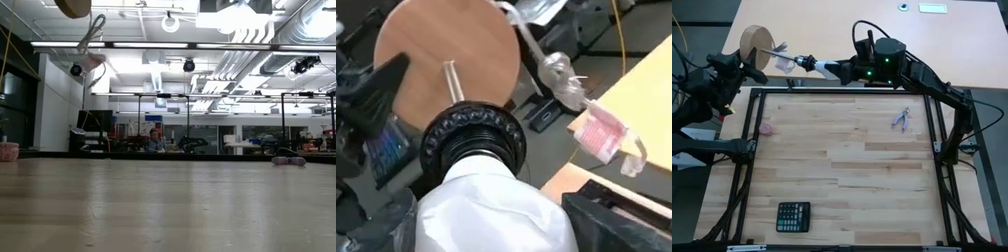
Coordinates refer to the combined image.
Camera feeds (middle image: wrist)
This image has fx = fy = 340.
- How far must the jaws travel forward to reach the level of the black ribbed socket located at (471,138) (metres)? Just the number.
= 0.04
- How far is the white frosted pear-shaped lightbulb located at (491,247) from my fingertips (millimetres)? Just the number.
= 19
